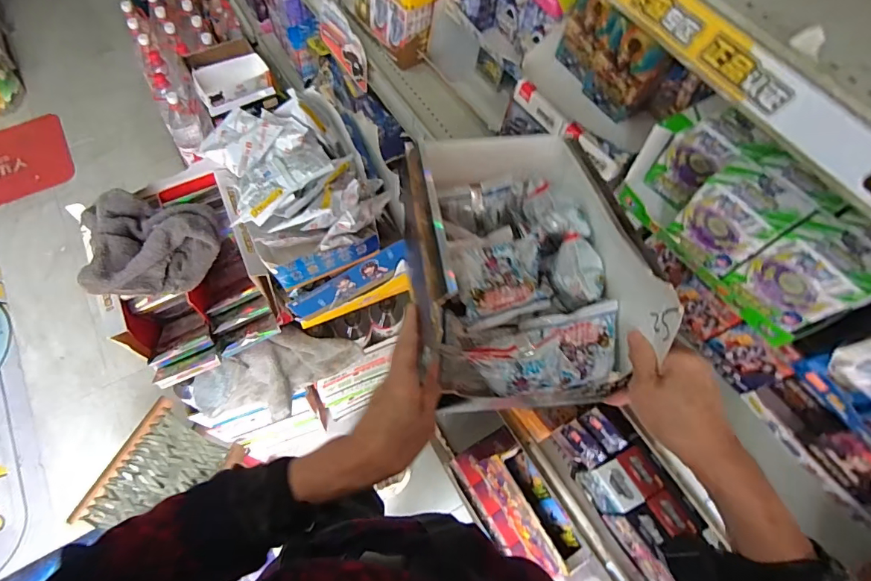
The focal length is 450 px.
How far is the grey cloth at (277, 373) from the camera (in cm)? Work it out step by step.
Edge pixels: (202, 414), (352, 340)
Actual size ≈ 29.7 cm
Size in the image = √((352 - 202)² + (414 - 340)²) = 167 px
Depth = focal length · actual size / size in the image = 450 · 29.7 / 167 = 80.0 cm
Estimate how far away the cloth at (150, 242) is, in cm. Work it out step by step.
Edge pixels: (80, 223), (221, 224)
Actual size ≈ 19.5 cm
Size in the image = √((221 - 80)² + (224 - 223)²) = 141 px
Depth = focal length · actual size / size in the image = 450 · 19.5 / 141 = 62.2 cm
